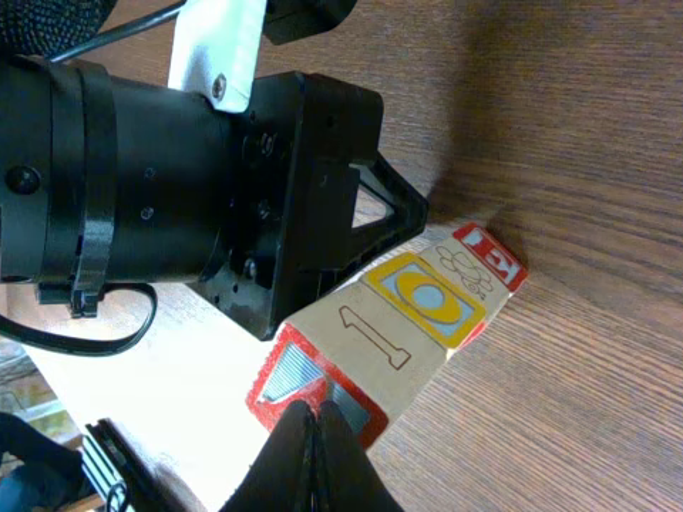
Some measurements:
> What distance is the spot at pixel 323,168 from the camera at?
The depth is 0.113 m.
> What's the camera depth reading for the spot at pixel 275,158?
Close to 0.112 m.
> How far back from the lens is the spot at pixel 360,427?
Roughly 0.099 m.
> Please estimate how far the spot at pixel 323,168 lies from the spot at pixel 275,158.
I get 0.012 m.
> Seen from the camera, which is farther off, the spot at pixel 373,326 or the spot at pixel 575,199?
The spot at pixel 575,199 is deeper.
